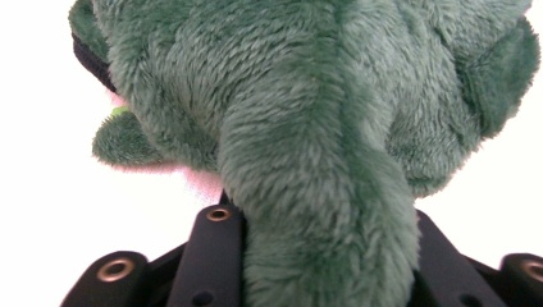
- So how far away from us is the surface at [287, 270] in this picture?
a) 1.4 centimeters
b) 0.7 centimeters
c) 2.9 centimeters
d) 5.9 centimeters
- d
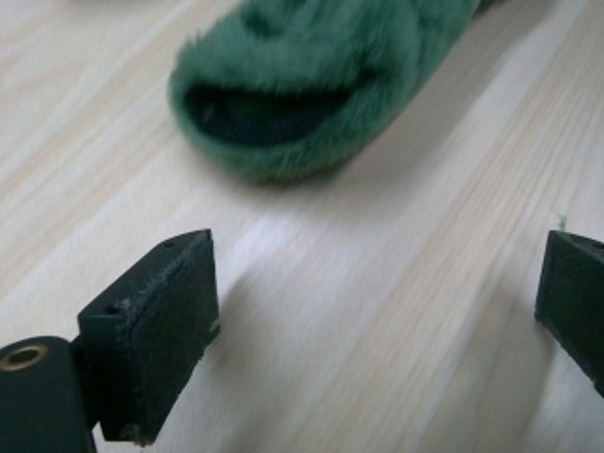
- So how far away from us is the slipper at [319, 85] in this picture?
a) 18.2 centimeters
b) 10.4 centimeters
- b
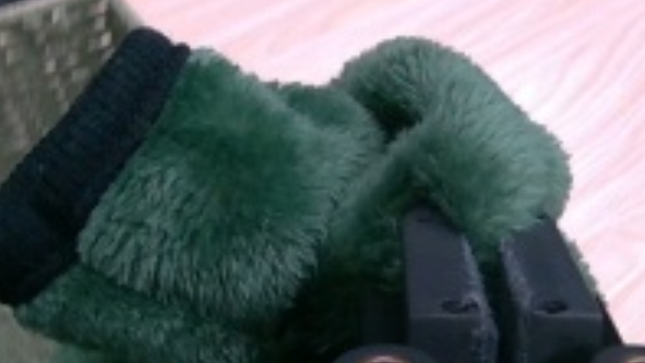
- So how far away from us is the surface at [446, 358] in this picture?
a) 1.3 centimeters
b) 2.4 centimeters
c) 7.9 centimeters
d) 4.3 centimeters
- c
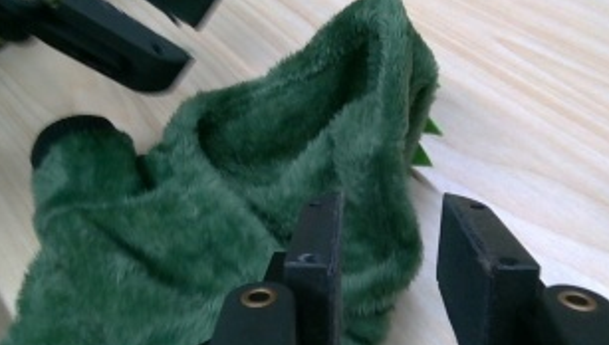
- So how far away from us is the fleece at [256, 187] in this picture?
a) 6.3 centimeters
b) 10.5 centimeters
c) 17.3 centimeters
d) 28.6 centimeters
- c
